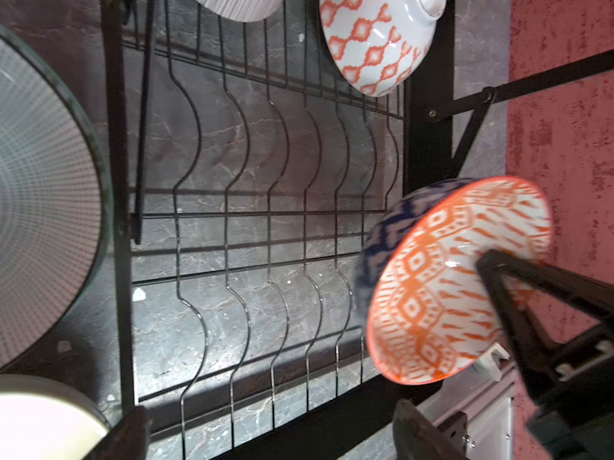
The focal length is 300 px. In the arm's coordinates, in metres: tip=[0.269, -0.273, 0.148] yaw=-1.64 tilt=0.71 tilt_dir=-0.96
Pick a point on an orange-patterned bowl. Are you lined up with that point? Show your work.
Orange-patterned bowl: pixel (434, 327)
Where the gripper would land if it went straight down: (155, 319)
Gap right in the picture ~ 0.154 m
Gap up in the picture ~ -0.004 m
Picture right, in the arm's axes = (cos(yaw), sin(yaw)) = (cos(-1.64), sin(-1.64)) = (-0.069, -0.998)
Picture up, in the arm's axes = (-sin(yaw), cos(yaw)) = (0.998, -0.069)
Move = gap right * picture right + gap up * picture up = 0.154 * (-0.069, -0.998) + (-0.004) * (0.998, -0.069) = (-0.015, -0.153) m
Goal = tip + move = (0.269, -0.273) + (-0.015, -0.153) = (0.254, -0.426) m
Length of the move = sqrt((-0.015)**2 + (-0.153)**2) = 0.154 m
Lined up (within 0.02 m)? 0.154 >= 0.02, so no
